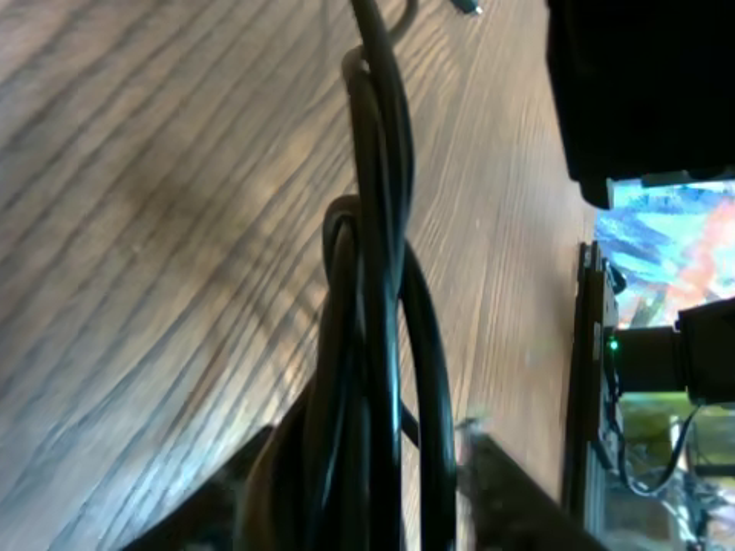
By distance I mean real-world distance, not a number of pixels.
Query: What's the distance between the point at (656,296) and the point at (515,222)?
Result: 37.2 in
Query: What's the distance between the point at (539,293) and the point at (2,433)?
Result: 15.1 in
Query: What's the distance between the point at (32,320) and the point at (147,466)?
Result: 1.8 in
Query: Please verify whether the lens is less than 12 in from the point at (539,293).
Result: no
